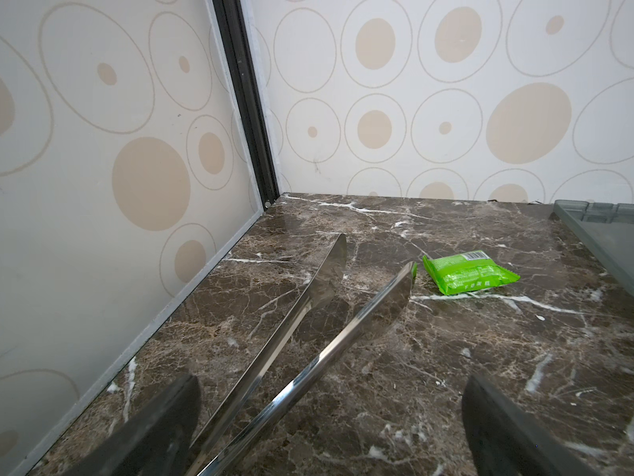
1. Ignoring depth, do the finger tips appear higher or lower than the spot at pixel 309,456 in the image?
Higher
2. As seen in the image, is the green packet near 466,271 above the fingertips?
Yes
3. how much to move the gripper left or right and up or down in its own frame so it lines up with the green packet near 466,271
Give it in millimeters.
Right 140 mm, then down 63 mm
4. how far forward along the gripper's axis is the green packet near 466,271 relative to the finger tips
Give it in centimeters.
16.4 cm
